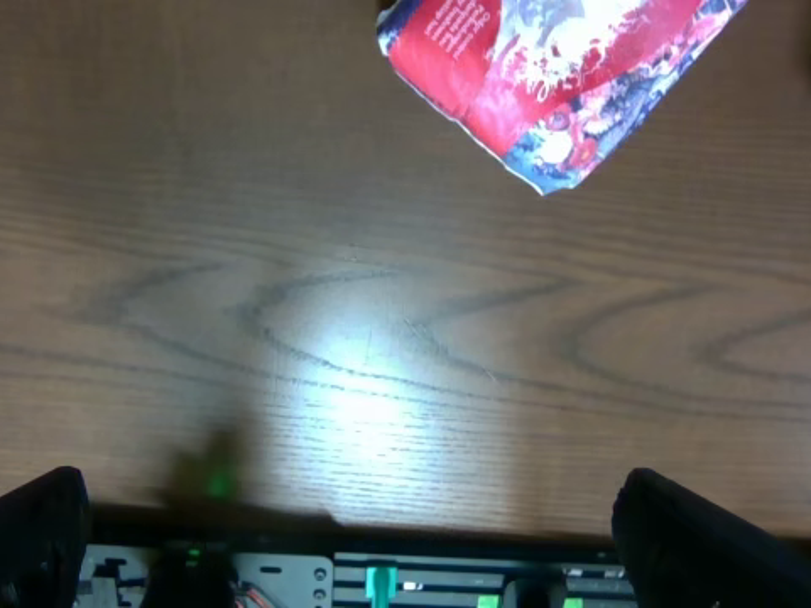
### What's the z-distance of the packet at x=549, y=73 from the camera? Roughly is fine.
25 cm

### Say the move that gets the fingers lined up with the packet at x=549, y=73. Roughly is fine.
right by 9 cm, then up by 6 cm

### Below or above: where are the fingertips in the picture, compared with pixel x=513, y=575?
above

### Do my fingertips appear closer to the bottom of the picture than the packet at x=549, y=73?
yes

